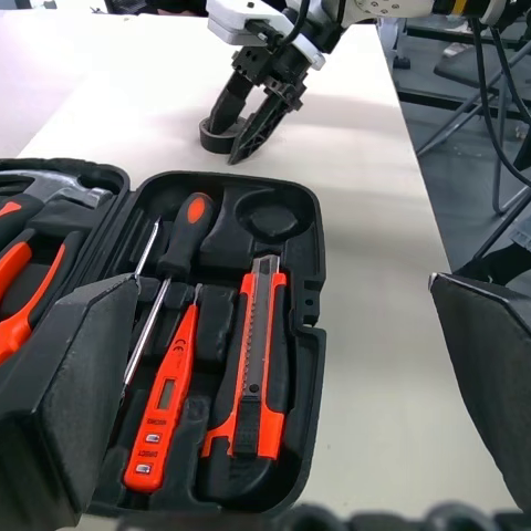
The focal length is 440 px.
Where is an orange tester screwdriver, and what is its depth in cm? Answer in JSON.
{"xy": [164, 410], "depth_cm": 21.4}
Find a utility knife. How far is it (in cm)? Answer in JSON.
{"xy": [251, 354], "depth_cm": 23.6}
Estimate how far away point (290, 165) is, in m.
0.40
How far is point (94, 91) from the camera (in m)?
0.46
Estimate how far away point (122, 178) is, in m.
0.34
